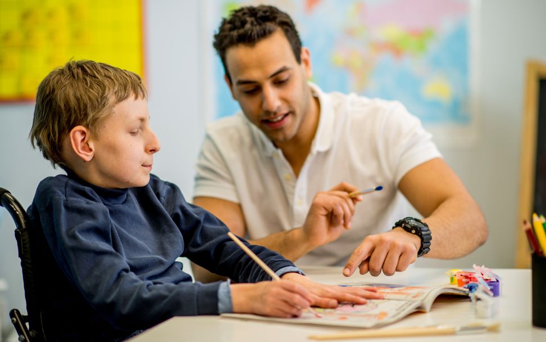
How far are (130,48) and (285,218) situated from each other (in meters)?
1.70

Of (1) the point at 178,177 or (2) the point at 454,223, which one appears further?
(1) the point at 178,177

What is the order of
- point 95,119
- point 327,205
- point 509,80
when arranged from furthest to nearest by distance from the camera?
point 509,80, point 327,205, point 95,119

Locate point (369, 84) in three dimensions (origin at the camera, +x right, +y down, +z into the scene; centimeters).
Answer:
(48, -44, 305)

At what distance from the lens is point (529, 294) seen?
109 centimetres

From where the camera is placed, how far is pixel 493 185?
300 centimetres

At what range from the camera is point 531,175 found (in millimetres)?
2877

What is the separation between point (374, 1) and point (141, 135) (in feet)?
6.99

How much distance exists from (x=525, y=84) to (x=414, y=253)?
1.99 meters

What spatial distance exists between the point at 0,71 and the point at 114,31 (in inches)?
26.3

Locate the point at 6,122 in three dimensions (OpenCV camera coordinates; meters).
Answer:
(-1.43, -0.26, 3.27)

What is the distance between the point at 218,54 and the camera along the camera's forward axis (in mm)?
2025

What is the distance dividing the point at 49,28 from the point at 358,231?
2198 millimetres

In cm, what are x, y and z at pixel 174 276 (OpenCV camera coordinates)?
(-19, 20, 116)

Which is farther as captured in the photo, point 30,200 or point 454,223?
point 30,200

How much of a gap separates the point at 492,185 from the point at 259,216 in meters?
1.54

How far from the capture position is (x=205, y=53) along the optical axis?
10.4 ft

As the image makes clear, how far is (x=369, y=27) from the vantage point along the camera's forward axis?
3.03 meters

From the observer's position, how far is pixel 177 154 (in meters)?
3.19

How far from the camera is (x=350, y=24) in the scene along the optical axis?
9.97ft

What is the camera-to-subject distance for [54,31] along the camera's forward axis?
325cm

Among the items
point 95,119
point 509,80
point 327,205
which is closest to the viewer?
point 95,119
